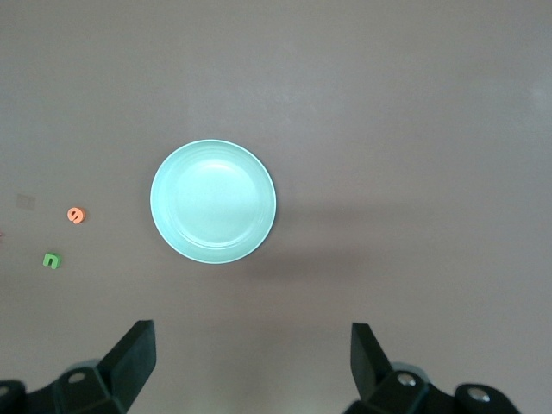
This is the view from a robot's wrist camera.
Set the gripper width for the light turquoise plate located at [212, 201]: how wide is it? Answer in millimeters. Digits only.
197
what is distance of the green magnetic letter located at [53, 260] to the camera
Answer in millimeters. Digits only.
565
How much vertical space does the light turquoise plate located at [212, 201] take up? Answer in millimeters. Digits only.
21
